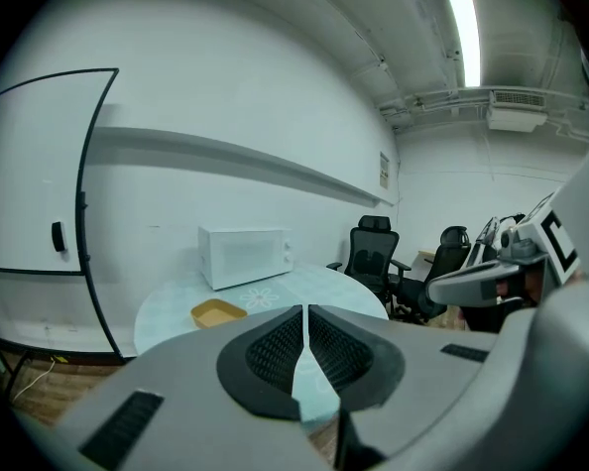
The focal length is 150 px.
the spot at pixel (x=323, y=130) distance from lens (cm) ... 117.3
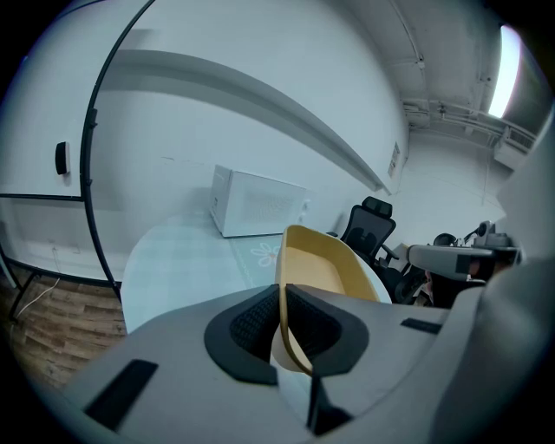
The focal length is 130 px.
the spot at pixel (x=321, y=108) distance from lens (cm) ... 69.3
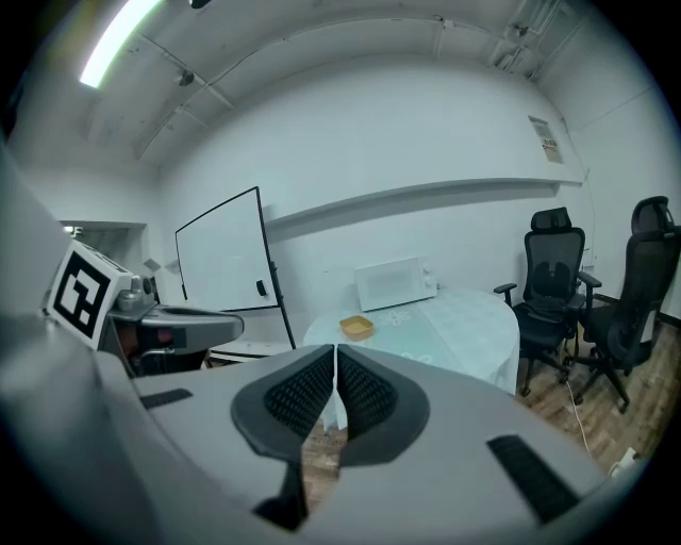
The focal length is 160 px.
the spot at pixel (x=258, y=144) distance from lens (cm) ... 115.5
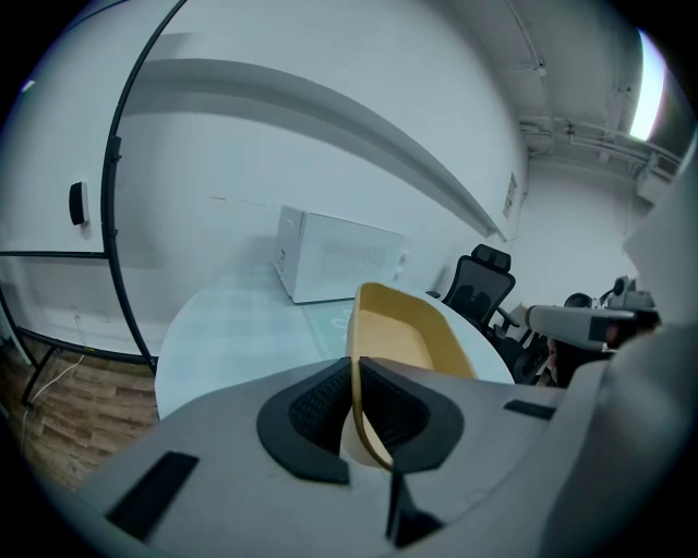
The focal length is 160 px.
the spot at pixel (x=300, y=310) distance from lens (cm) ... 43.8
